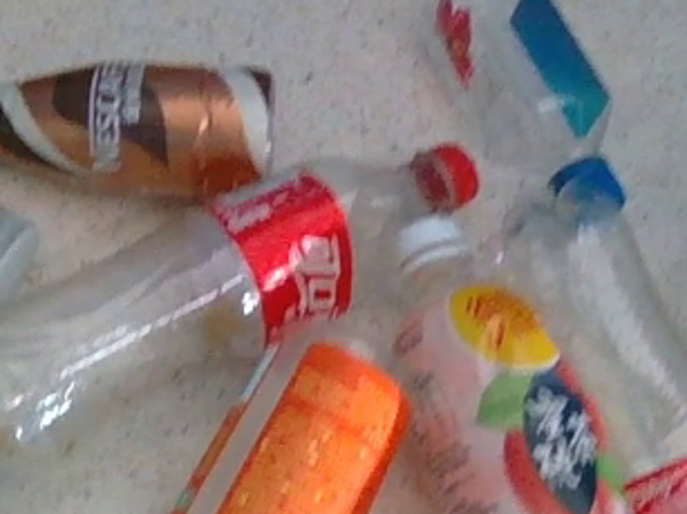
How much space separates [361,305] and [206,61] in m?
0.160

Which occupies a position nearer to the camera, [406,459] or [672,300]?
[406,459]

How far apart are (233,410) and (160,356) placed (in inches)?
1.24

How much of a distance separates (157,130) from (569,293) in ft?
0.586

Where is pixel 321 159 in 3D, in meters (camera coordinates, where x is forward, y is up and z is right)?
(0.354, 0.040, -0.009)

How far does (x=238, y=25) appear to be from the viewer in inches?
18.41

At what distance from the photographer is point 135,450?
13.08 inches

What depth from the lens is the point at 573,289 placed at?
0.358 metres

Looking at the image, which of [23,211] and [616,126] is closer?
[23,211]

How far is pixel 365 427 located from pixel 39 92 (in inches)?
7.55

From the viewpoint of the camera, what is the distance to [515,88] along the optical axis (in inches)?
16.67

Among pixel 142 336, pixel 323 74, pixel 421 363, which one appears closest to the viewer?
pixel 142 336

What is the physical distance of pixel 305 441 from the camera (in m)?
0.284

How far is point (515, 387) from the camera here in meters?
0.306

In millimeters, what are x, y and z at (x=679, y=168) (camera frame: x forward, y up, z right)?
(482, 49, 184)

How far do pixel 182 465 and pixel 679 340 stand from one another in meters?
0.199

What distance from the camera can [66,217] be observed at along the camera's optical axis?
0.379m

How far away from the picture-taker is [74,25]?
441 millimetres

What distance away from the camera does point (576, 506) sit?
293 mm

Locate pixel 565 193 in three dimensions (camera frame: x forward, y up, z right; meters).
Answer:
(0.381, 0.028, 0.096)

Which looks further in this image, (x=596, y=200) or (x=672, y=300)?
(x=672, y=300)

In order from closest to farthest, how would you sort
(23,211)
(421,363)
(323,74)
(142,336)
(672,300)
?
(142,336) → (421,363) → (23,211) → (672,300) → (323,74)

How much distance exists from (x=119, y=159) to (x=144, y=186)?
0.055 feet
